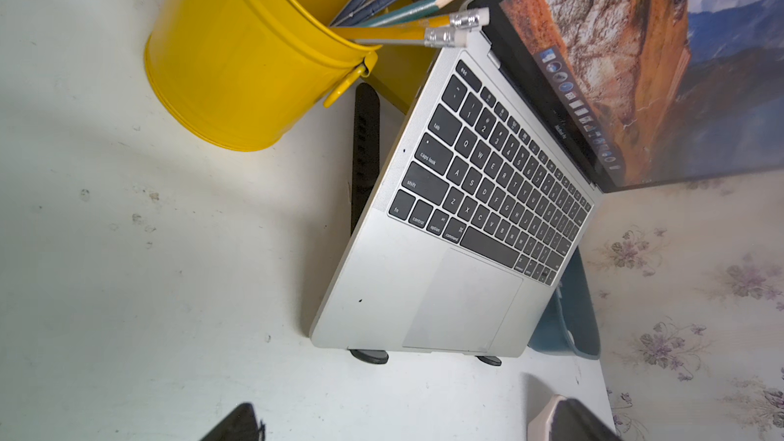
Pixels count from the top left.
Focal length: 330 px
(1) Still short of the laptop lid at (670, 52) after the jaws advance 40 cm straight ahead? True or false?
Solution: false
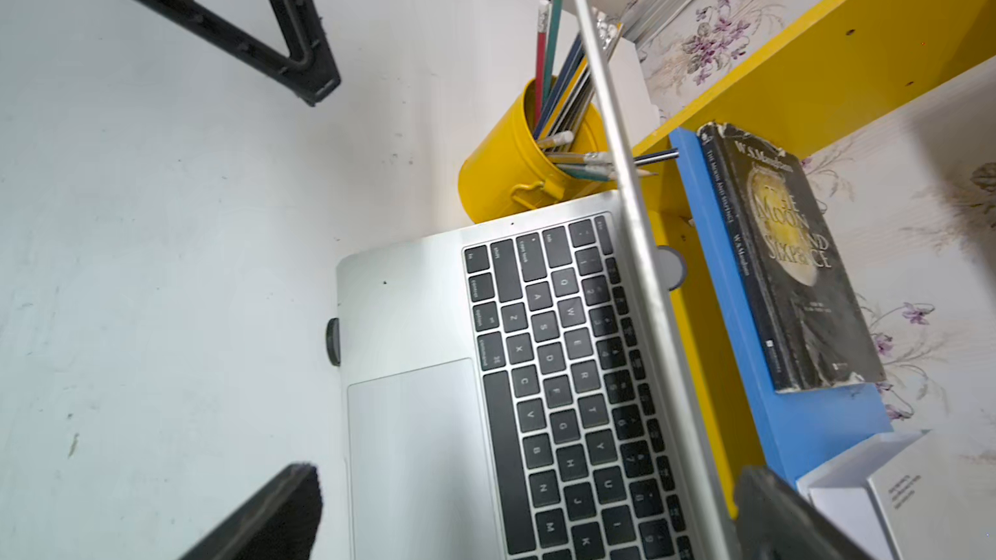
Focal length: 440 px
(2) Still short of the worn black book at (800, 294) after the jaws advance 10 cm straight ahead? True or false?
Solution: true
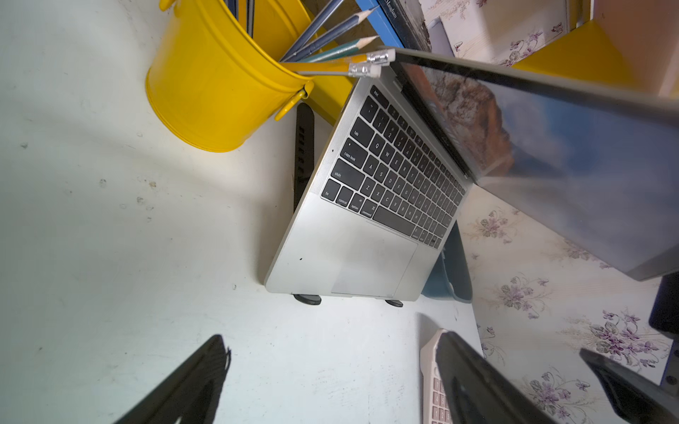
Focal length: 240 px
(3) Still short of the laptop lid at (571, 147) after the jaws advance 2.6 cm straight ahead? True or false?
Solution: true
